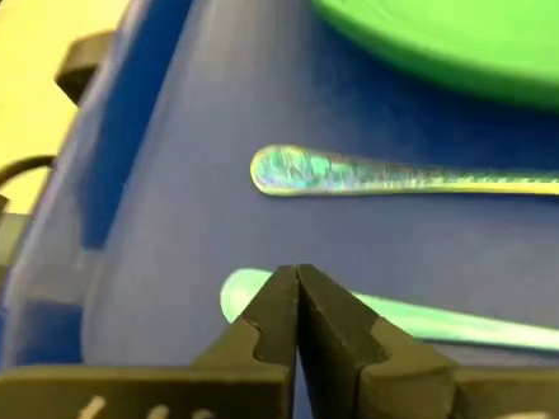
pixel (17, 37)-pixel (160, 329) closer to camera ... pixel (160, 329)
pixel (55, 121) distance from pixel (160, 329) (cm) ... 163
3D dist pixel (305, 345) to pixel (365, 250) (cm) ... 5
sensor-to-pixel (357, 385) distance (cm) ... 6
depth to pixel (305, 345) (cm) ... 9
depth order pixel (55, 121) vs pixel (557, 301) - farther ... pixel (55, 121)
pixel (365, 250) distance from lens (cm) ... 14
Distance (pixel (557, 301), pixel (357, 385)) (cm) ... 9
